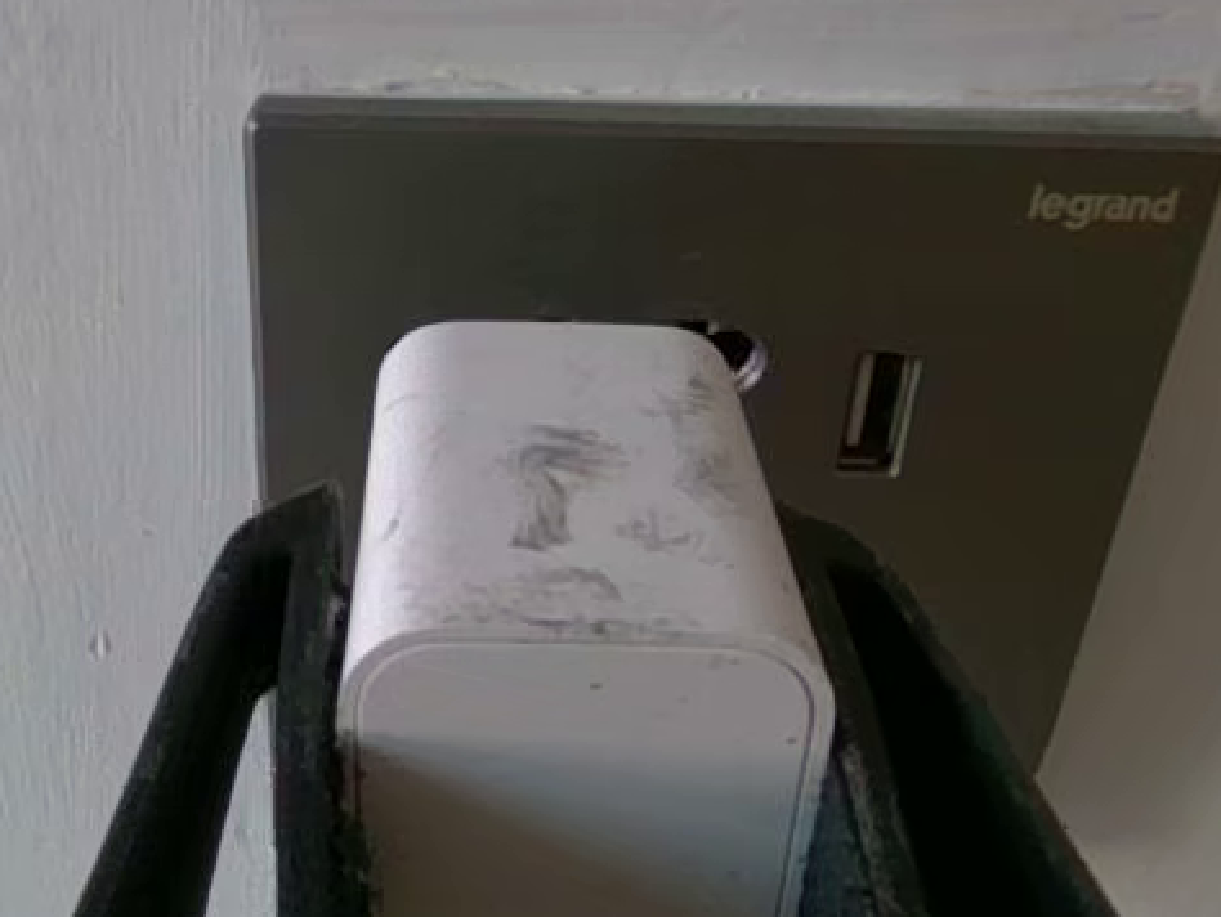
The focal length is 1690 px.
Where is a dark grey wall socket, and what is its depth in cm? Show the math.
Pixel: (995, 349)
Edges: (247, 170), (1139, 451)
Apparent size = √((1139 - 247)² + (451 - 170)²) = 935 px
Physical size ≈ 9.1 cm
Depth = focal length · physical size / apparent size = 1690 · 9.1 / 935 = 16.4 cm
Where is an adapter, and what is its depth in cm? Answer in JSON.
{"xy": [588, 781], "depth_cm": 10.0}
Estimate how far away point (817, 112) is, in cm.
15.4
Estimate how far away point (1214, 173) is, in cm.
15.0
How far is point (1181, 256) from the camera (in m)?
0.154
